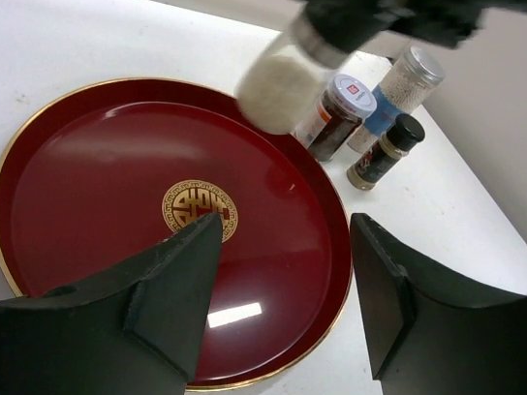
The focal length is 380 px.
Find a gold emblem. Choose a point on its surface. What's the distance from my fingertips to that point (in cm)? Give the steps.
Where the fingertips would meet: pixel (284, 221), depth ≈ 14.9 cm
Gold emblem: pixel (190, 198), depth ≈ 34.7 cm
Ahead = object depth - fingertip depth = 34.7 - 14.9 = 19.8 cm
Right of the fingertips ≈ -9.2 cm
Down from the fingertips ≈ 0.1 cm
Straight-line distance = sqrt(ahead^2 + right^2 + down^2) = sqrt(19.8^2 + (-9.2)^2 + 0.1^2) = 21.8 cm
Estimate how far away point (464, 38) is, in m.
0.236
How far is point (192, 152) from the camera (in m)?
0.381
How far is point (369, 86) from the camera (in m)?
0.700
